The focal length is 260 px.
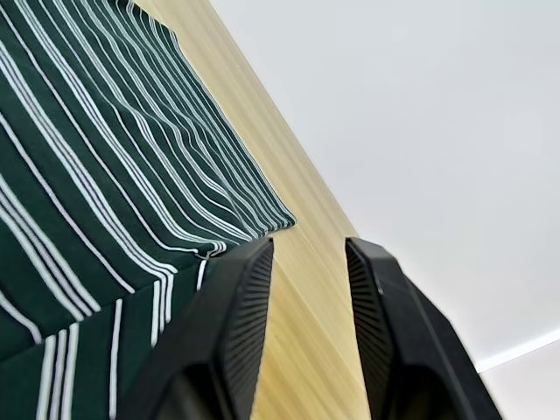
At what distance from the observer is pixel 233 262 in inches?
2.95

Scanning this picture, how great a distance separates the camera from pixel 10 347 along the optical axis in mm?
88

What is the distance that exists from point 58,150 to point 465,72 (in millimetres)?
710

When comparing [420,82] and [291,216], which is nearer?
[291,216]

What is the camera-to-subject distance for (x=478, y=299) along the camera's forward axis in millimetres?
673

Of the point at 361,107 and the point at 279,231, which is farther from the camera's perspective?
the point at 361,107

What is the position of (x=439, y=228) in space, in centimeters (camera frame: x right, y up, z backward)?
(37.9, -1.0, -64.5)

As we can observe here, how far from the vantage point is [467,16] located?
1.733ft

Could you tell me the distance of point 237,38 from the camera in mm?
619

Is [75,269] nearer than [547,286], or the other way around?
[75,269]

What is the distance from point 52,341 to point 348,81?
2.176ft

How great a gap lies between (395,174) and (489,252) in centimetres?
29.5

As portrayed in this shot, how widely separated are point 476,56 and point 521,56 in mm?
89

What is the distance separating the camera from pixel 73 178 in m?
0.138

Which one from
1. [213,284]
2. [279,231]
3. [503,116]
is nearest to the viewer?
[213,284]

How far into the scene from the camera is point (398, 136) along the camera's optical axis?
61.1 cm

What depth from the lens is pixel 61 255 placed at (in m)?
0.114

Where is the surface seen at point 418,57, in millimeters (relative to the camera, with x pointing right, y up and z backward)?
(287, 354, -562)

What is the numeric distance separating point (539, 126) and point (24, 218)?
818mm

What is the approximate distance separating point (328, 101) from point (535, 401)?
91.5cm

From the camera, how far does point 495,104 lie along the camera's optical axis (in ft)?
1.840

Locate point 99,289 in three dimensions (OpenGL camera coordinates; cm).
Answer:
(-8.2, -2.9, -11.9)

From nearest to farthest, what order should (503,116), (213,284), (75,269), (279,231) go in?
(213,284) → (75,269) → (279,231) → (503,116)
